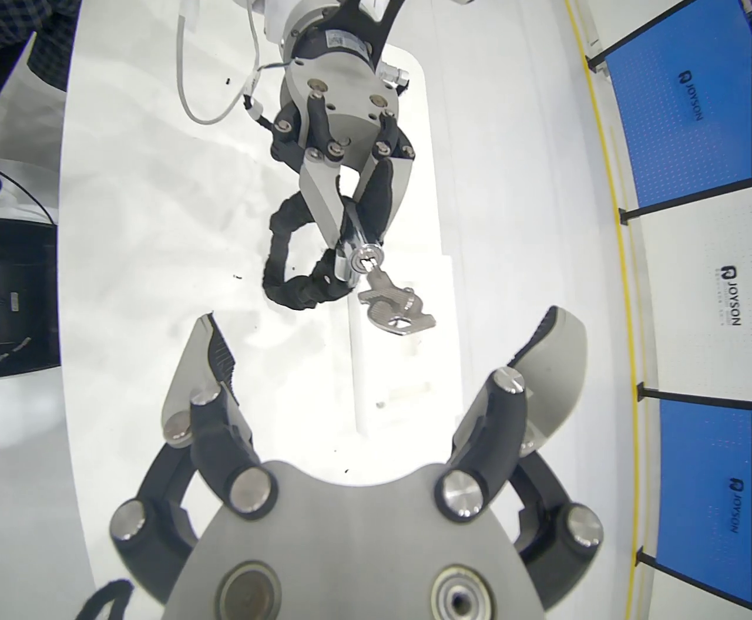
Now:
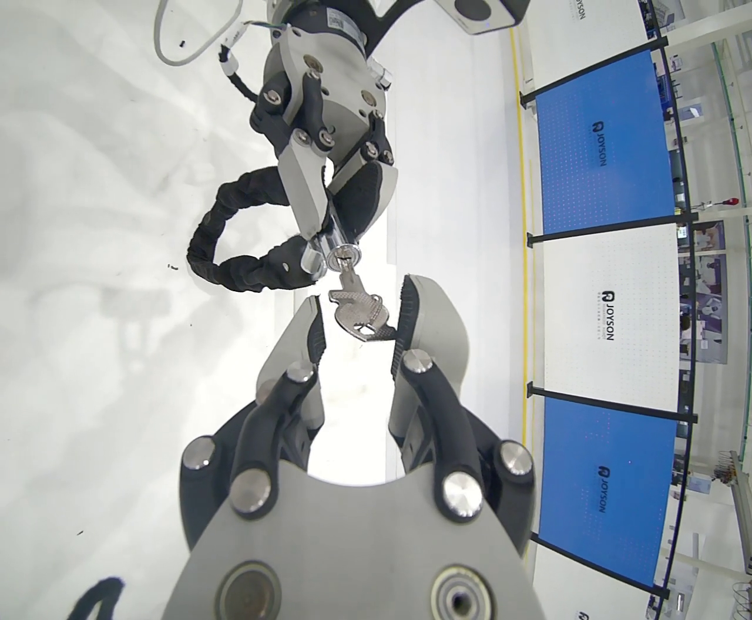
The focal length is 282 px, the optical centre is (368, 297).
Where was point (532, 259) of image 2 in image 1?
[629, 238]
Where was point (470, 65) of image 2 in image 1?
[522, 41]
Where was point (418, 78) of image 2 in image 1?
[466, 68]
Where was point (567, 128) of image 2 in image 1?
[649, 84]
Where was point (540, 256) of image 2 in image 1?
[639, 234]
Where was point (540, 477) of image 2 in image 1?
[657, 493]
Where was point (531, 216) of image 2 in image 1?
[621, 190]
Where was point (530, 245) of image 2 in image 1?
[624, 222]
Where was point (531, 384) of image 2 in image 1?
[642, 385]
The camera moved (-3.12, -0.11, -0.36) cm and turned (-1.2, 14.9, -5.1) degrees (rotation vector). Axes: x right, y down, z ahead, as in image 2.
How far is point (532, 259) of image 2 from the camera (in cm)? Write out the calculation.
Match in image 1: (629, 238)
Lens distortion: too large to triangulate
Depth: about 272.5 cm
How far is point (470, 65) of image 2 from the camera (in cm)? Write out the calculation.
Match in image 1: (522, 41)
Lens distortion: too large to triangulate
Depth: about 203.0 cm
